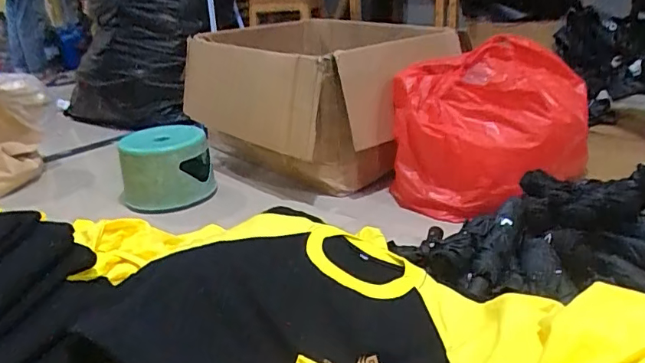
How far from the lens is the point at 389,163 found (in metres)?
1.24

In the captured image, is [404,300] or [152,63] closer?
[404,300]

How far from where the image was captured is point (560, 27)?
5.914ft

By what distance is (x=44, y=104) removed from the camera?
4.716 feet

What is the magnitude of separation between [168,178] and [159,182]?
0.078 feet

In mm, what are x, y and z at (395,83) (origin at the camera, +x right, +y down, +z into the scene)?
(174, -232, 1176)

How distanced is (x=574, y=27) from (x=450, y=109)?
0.97 meters

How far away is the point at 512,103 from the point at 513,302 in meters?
0.70

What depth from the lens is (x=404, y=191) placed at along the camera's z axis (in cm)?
123.3

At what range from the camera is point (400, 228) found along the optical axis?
1.18m

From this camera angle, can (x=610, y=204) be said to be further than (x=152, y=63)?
No

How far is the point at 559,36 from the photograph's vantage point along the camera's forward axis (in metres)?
1.83

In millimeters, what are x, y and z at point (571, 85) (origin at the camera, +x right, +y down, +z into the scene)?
(622, -241, 1238)

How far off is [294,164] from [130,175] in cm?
42.0

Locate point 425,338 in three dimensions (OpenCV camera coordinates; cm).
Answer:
(12.8, 19.4, 61.4)

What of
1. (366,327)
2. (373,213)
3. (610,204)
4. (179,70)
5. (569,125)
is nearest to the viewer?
(366,327)

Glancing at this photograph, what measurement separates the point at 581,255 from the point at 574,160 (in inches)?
16.16

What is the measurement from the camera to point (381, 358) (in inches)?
24.28

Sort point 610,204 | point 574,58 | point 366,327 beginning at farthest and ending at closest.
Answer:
point 574,58
point 610,204
point 366,327

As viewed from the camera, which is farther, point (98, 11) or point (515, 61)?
point (98, 11)

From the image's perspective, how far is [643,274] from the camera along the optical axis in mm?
768

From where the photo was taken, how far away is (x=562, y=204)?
34.73 inches

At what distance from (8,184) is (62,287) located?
820mm
